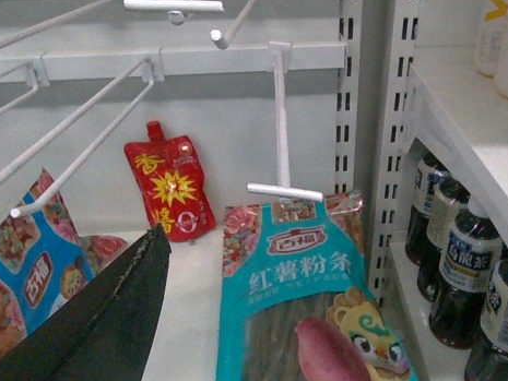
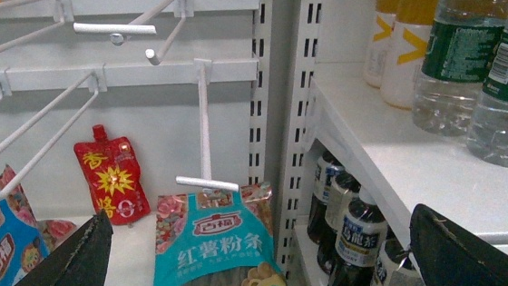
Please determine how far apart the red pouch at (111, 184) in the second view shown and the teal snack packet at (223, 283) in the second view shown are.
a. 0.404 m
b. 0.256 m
b
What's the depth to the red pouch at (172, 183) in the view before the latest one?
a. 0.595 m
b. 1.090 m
a
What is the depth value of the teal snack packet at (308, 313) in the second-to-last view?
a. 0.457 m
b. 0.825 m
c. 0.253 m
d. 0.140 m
a
